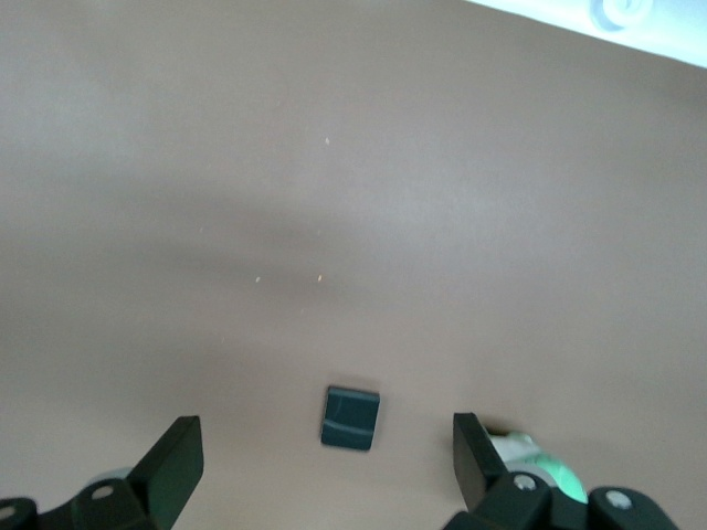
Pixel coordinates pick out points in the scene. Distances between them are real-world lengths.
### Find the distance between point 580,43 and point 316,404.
0.581 metres.

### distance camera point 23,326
0.582 metres.

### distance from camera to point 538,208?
0.555 metres.

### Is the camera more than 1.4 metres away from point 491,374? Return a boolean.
False

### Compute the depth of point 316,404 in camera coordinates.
0.596 metres.

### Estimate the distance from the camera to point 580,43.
0.526 metres.

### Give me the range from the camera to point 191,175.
0.553 metres.

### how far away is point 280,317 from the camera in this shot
0.579 metres.

